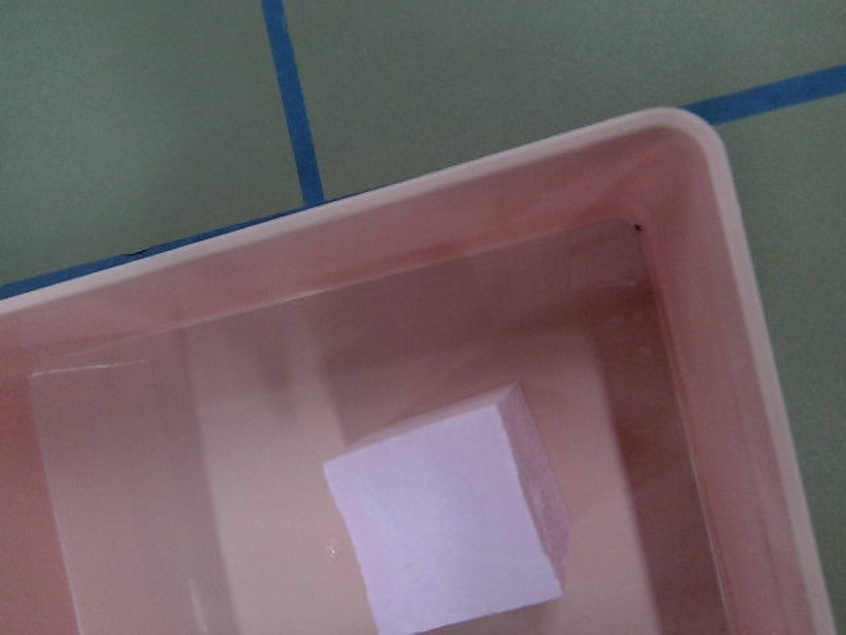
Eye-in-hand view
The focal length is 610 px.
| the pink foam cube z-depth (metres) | 0.191 |
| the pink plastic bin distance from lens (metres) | 0.288 |
